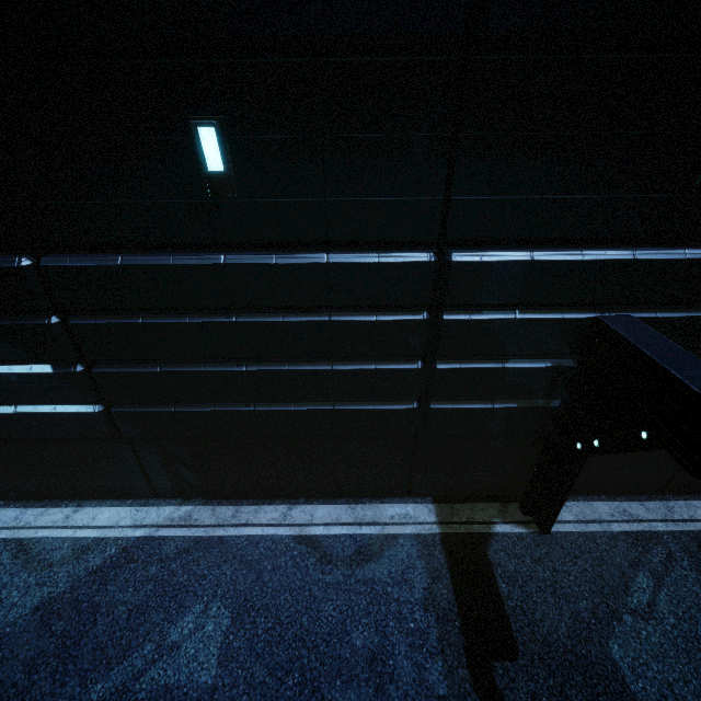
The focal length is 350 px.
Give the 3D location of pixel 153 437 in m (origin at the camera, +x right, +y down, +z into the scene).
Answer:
(-4.08, 1.81, 7.28)

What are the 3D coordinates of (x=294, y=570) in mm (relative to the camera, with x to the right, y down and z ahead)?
(-1133, 4413, 7043)

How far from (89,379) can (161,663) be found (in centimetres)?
496

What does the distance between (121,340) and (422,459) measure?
6.23 meters

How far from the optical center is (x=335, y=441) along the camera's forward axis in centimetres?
738

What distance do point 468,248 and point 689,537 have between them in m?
8.12

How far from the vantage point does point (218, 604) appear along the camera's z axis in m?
6.55

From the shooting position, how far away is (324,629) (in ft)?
20.4

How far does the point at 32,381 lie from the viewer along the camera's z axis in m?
6.23

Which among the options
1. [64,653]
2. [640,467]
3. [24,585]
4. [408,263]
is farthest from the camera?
[640,467]

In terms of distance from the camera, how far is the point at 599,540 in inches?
295

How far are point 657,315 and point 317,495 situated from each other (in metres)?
7.48

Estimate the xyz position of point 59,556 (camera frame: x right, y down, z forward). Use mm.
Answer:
(-6064, 4305, 7309)

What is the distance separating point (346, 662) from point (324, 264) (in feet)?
21.2

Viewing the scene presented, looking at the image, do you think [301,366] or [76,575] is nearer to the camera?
[301,366]

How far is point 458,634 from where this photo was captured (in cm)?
612

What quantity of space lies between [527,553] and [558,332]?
4767 mm

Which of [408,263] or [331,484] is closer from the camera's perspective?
[408,263]

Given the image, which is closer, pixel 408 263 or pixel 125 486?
pixel 408 263

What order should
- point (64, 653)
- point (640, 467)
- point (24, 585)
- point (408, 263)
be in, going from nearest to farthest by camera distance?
point (408, 263), point (64, 653), point (24, 585), point (640, 467)

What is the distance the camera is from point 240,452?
7.54 m

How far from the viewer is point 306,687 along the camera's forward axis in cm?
556

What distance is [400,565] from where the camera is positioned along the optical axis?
7094 millimetres
